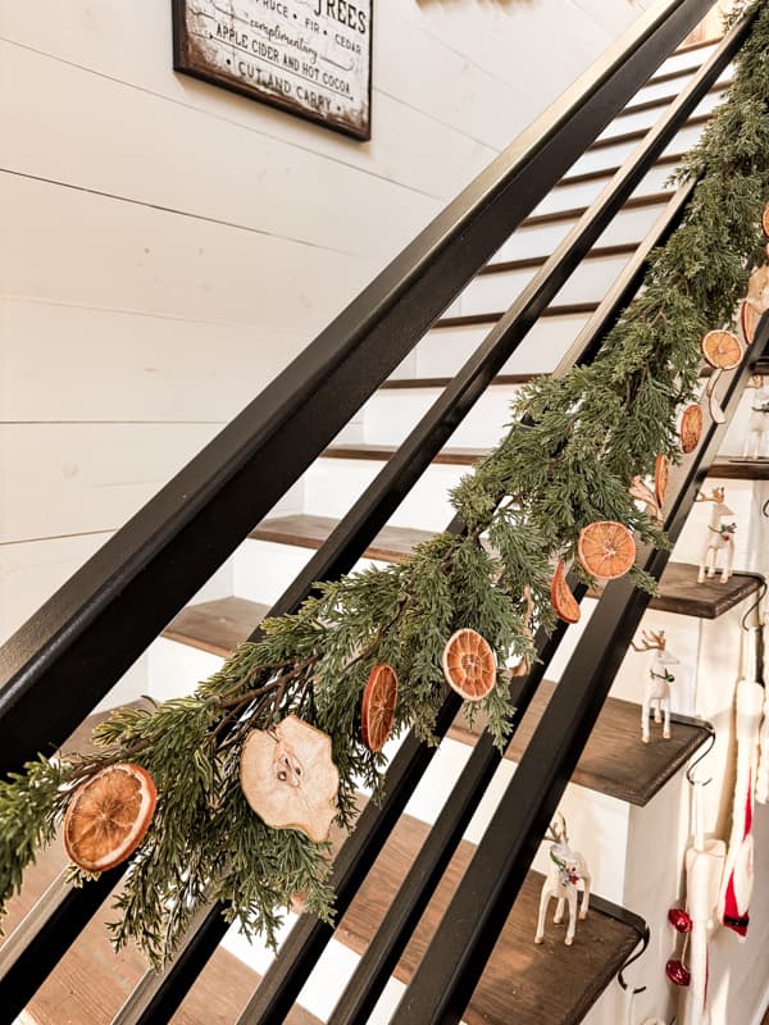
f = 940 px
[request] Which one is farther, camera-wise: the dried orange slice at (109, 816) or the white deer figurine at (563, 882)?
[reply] The white deer figurine
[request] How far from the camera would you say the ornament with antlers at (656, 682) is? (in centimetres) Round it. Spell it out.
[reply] One hundred sixteen centimetres
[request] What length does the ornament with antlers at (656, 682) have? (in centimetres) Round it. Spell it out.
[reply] Fourteen centimetres
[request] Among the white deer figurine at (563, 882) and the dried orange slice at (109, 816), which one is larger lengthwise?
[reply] The white deer figurine
